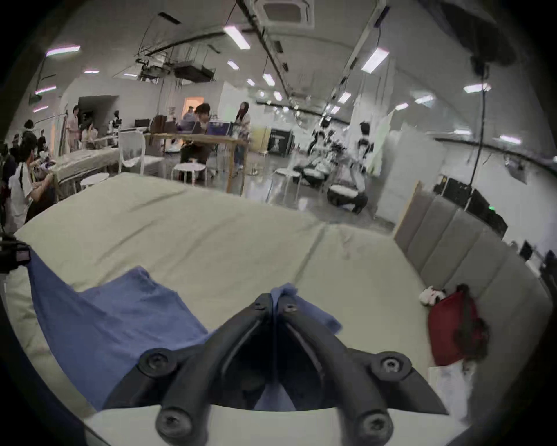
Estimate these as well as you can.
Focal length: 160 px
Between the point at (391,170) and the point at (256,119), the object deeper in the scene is the point at (256,119).
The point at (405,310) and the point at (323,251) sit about 0.37 m from each other.
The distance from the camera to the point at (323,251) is 0.59 m.
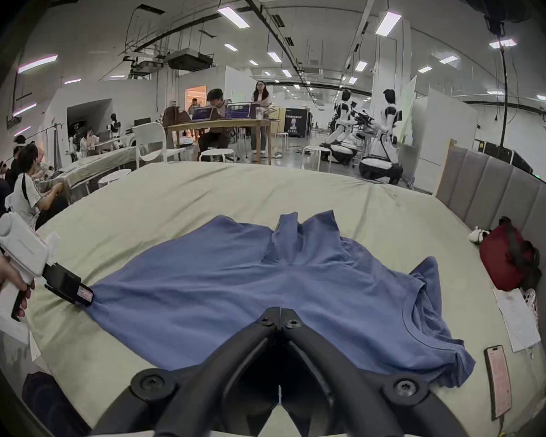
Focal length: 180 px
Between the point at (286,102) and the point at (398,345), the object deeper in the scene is the point at (286,102).
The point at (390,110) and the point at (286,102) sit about 5.87 m from each other.
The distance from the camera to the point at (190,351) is 0.17 m.
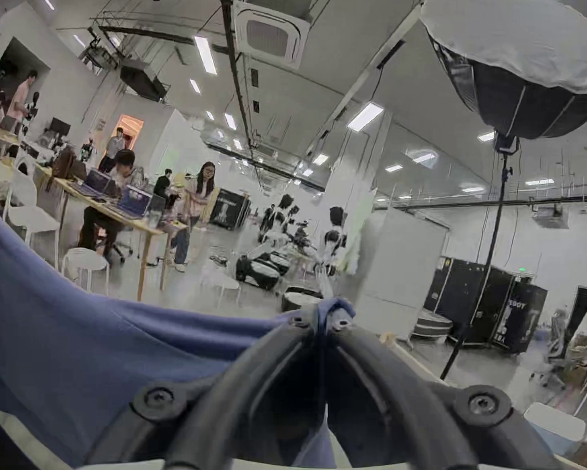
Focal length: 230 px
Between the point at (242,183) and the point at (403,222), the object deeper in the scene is the point at (242,183).
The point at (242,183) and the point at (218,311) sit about 5.66 m from each other.
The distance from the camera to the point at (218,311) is 2.38 m.
